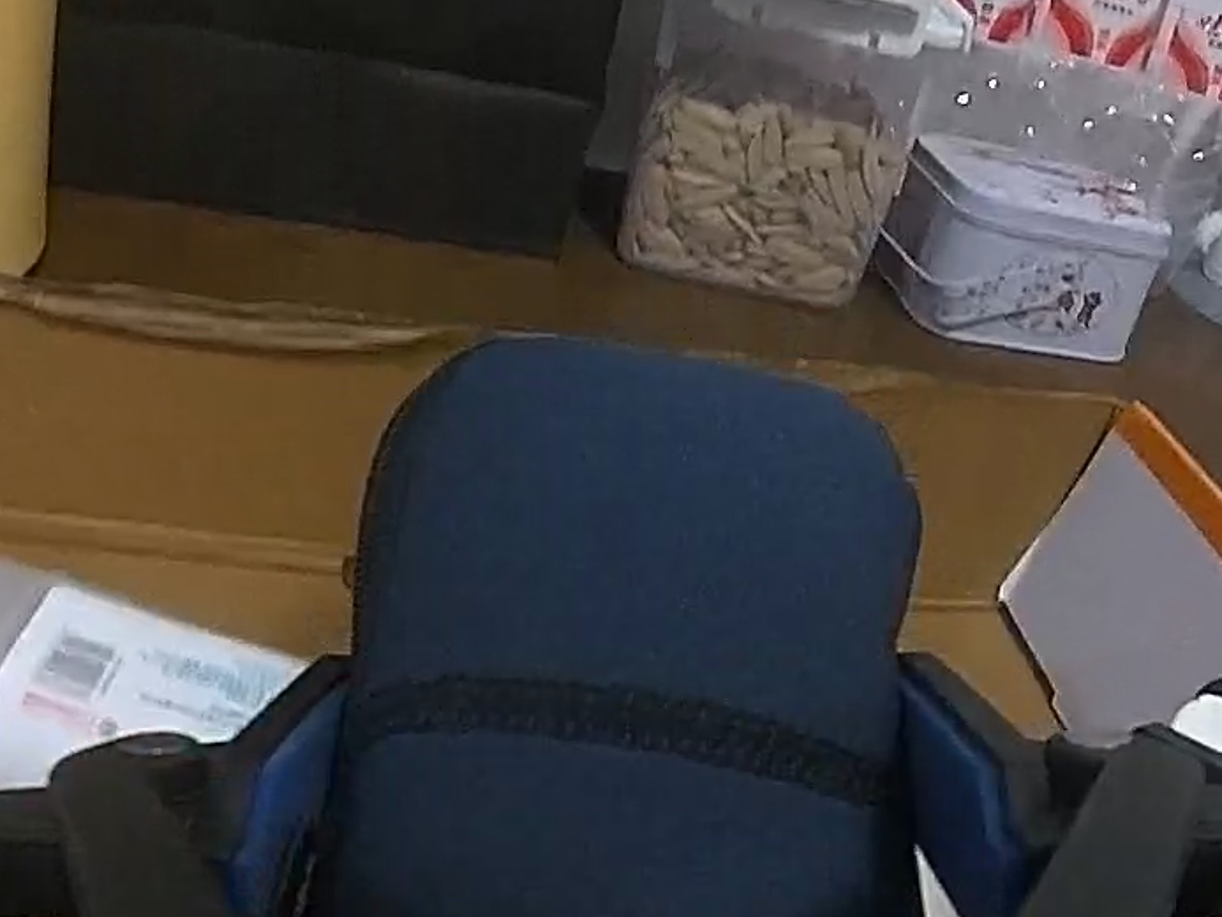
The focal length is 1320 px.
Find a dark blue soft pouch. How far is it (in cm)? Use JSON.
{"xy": [623, 805], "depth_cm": 11.5}
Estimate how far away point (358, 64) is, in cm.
45.6
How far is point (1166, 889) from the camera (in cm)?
7.6
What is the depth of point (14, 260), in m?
0.386
